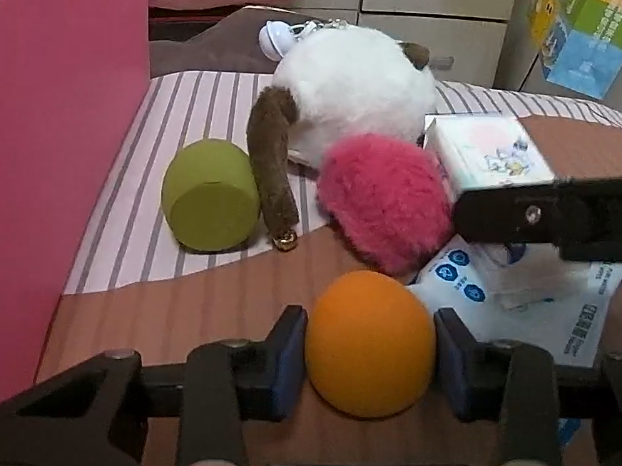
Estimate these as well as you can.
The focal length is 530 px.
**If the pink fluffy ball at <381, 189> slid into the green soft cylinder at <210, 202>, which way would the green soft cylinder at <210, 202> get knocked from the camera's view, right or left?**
Left.

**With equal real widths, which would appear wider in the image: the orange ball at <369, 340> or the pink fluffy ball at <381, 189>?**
The orange ball.

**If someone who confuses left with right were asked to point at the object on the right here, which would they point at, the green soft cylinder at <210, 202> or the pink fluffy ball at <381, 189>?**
The green soft cylinder.

